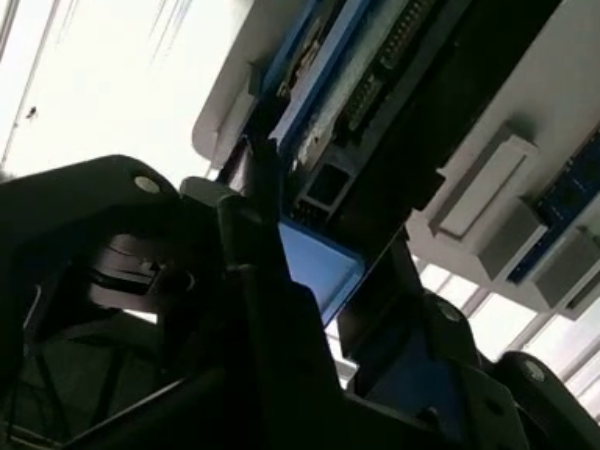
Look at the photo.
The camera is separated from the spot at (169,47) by 10.2 inches.
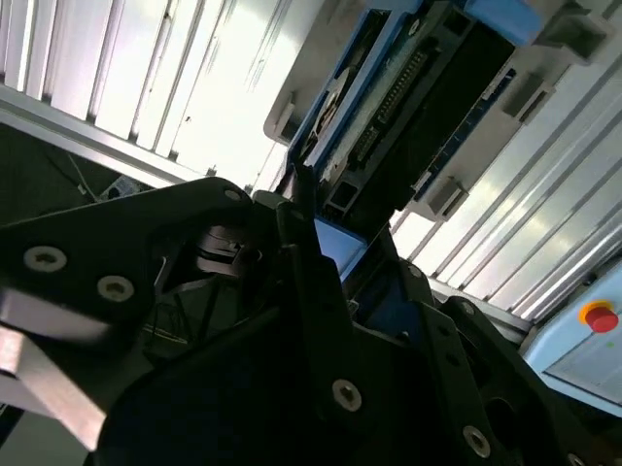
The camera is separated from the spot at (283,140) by 14.2 inches.
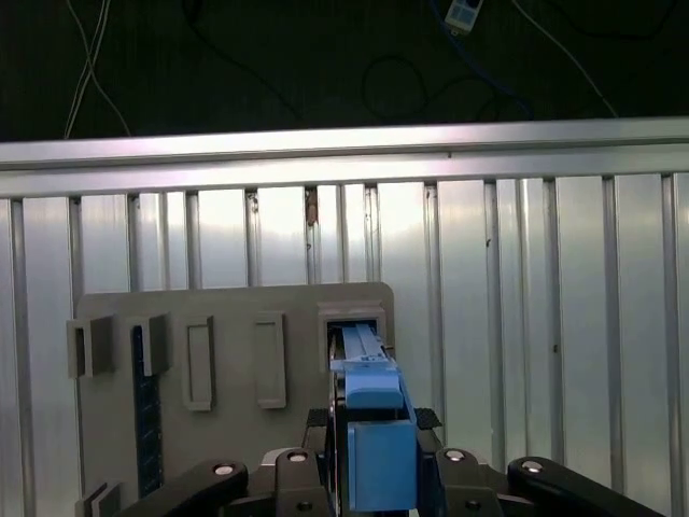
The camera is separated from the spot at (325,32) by 43.4 inches.
